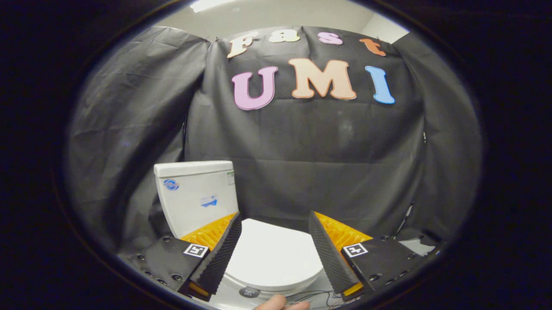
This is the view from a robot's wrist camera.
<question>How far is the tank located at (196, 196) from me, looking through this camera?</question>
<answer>roughly 16.7 in</answer>
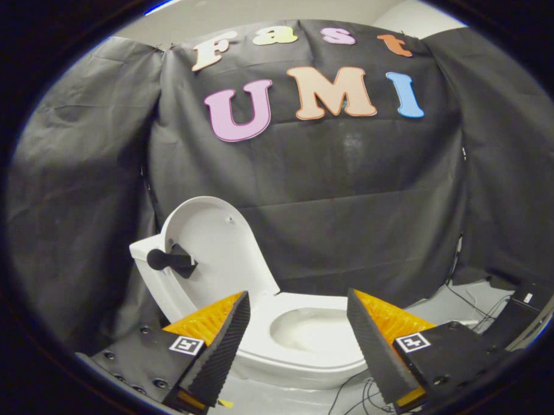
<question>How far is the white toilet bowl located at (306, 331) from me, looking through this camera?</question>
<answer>roughly 18.1 in</answer>
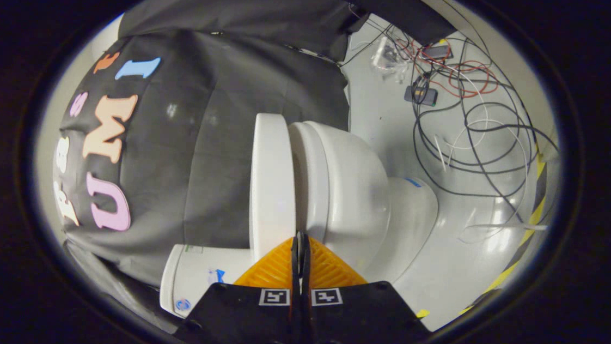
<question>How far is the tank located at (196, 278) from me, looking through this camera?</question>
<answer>roughly 12.0 in</answer>
